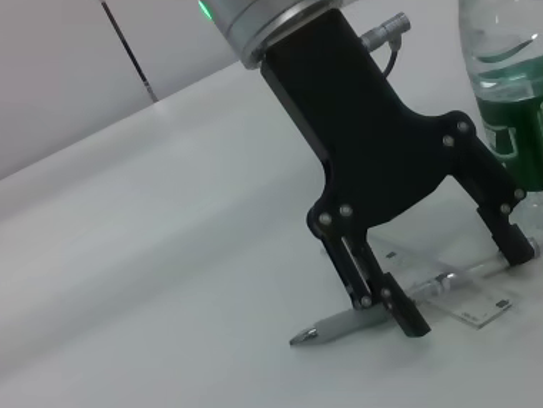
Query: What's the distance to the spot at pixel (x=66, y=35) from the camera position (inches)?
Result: 32.5 in.
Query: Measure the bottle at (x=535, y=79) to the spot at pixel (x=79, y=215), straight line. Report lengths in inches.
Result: 16.4 in.
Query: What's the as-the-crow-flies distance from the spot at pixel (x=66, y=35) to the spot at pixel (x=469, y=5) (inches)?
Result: 20.0 in.
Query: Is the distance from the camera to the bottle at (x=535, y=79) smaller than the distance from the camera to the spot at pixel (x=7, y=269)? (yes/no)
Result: Yes.
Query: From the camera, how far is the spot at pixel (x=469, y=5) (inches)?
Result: 16.0 in.
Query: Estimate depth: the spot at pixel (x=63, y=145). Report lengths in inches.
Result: 33.9 in.
